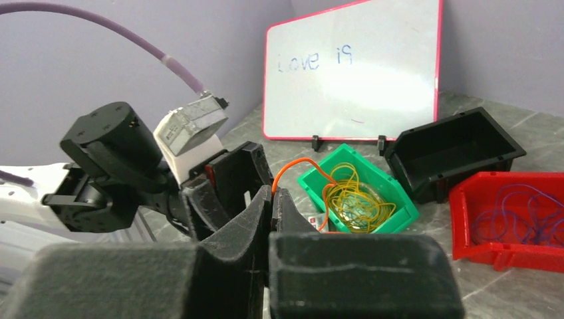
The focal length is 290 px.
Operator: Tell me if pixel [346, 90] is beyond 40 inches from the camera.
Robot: no
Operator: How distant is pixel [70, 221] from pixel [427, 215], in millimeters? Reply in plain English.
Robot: The distance of pixel [427, 215] from pixel [70, 221] is about 514 millimeters.
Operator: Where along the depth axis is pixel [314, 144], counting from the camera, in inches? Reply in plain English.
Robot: Relative to the camera, pixel [314, 144] sits at a depth of 26.2 inches.
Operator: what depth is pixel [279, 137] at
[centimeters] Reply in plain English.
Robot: In camera coordinates, pixel [279, 137] has a depth of 74.0 centimeters.
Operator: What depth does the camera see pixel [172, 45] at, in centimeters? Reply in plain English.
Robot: Pixel [172, 45] is at a depth of 70.0 centimeters.
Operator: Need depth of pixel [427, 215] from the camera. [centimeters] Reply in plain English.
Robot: Seen from the camera, pixel [427, 215] lies at a depth of 49.5 centimeters.
